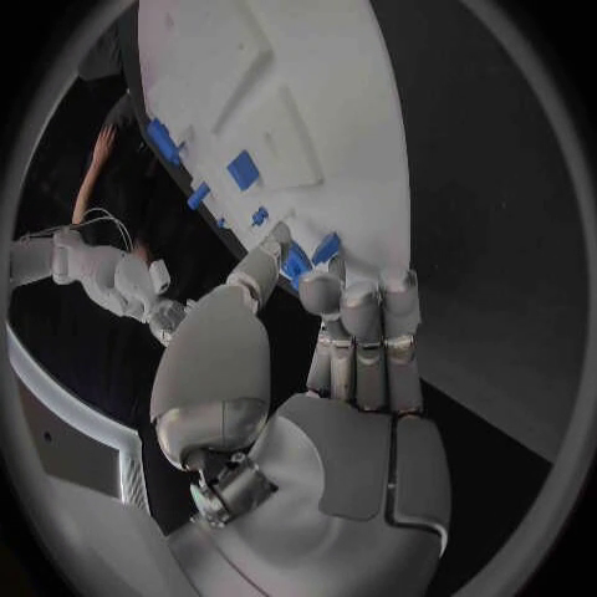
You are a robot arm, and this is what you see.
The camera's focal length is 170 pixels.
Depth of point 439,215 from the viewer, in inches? 3.1 in
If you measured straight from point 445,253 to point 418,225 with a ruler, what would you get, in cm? 2.5 cm
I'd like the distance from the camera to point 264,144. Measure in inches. 4.1 in
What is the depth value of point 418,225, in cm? 9.4 cm
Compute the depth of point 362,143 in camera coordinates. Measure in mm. 74 mm
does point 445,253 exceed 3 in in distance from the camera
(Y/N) Y
